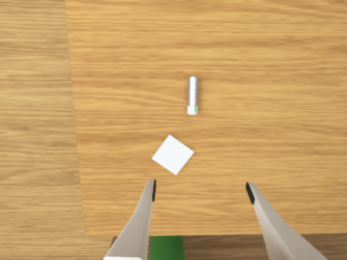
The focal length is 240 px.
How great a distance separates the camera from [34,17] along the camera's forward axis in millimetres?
1048

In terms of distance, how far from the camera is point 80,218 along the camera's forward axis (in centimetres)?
128.3

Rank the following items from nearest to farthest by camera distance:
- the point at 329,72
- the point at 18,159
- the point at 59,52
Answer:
the point at 329,72 → the point at 59,52 → the point at 18,159

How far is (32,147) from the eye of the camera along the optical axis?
118.3 cm

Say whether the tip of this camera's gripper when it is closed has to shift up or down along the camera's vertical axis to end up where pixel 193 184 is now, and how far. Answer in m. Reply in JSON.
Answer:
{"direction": "down", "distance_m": 0.076}

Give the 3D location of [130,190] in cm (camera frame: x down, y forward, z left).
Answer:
(11.9, 47.7, 8.6)

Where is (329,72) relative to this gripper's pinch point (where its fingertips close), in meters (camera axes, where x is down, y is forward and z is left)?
(-0.138, 0.282, -0.266)

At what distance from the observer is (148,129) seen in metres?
0.45

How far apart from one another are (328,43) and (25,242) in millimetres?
1588

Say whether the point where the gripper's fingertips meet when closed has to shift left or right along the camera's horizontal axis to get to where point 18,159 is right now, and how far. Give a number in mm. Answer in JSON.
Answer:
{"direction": "left", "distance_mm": 792}

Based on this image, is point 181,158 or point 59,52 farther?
point 59,52

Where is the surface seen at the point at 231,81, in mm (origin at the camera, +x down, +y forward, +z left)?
(-88, 434, -105)

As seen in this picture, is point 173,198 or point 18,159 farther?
point 18,159

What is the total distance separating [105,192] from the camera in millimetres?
476

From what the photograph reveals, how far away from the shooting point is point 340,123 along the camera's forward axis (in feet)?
1.51

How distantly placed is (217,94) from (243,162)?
144 millimetres

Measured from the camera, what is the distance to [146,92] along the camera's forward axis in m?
0.43

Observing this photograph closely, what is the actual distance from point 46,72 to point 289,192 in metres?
1.10

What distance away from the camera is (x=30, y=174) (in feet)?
3.98

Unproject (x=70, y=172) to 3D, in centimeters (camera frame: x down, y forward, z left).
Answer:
(21.7, 122.0, 52.6)

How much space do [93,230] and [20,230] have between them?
108.2cm

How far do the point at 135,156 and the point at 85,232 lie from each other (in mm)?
196

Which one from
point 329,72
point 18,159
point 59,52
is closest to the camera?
point 329,72

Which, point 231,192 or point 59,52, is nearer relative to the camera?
point 231,192

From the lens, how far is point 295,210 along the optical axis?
501 mm

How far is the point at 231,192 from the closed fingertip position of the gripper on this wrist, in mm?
358

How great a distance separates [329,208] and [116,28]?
0.55m
